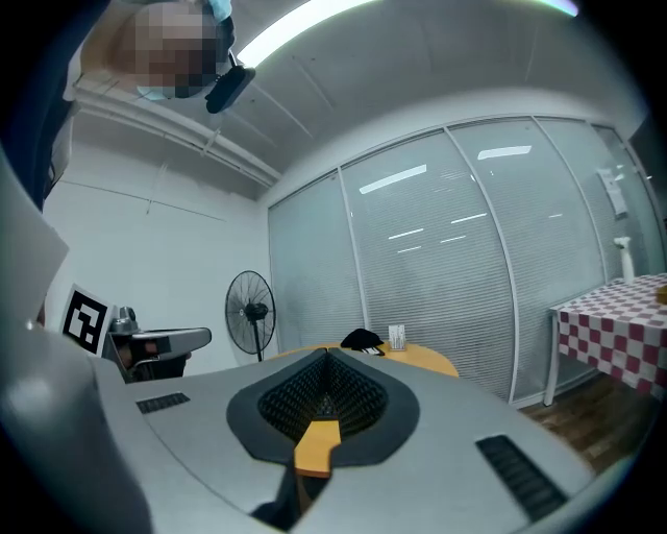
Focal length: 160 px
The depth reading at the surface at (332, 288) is 1.47m.
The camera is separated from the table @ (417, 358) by 0.66m.
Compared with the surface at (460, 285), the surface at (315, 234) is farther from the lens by 0.67m.
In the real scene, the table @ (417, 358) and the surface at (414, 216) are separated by 1.05m, point to point.
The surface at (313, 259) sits 1.62m from the camera.
